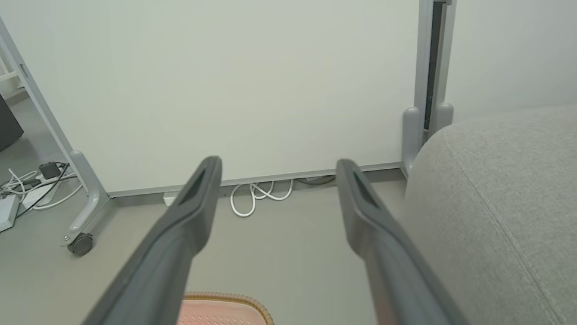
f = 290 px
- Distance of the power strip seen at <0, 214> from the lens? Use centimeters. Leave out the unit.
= 101.2
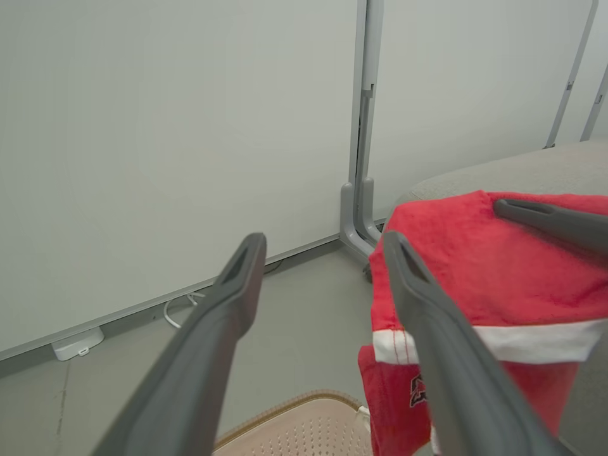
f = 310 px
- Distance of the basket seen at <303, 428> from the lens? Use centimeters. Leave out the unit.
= 46.5
